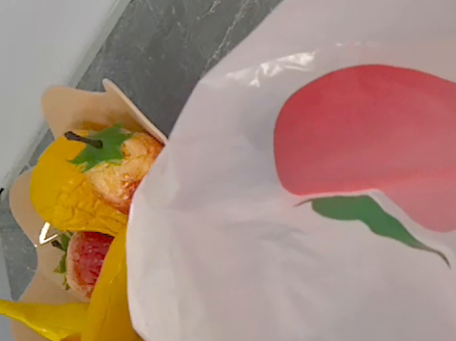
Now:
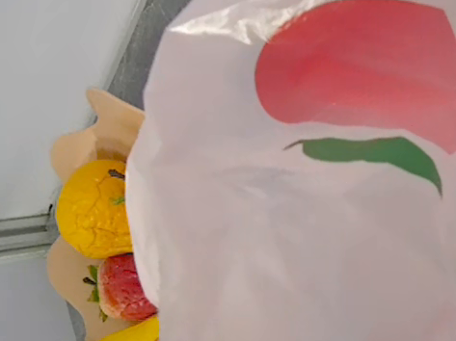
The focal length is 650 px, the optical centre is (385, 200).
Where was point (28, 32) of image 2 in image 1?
[5, 11]
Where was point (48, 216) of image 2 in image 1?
out of view
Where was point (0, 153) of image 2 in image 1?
out of view
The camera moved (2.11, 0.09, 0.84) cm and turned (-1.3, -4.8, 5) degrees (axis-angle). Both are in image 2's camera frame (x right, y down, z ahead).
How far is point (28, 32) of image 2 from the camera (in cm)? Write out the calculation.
In image 1: (5, 11)
Lens distortion: small, but non-square pixels can throw off triangulation
Depth ≈ 53.4 cm
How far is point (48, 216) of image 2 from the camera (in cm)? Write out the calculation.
In image 1: out of view, so can't triangulate
Depth ≈ 79.2 cm
